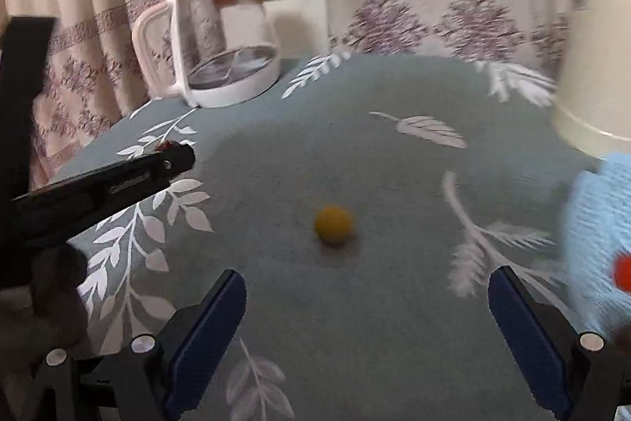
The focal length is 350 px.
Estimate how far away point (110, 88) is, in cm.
69.9
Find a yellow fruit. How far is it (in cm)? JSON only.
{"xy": [334, 224], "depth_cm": 22.2}
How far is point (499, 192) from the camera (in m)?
0.25
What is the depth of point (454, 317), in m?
0.18
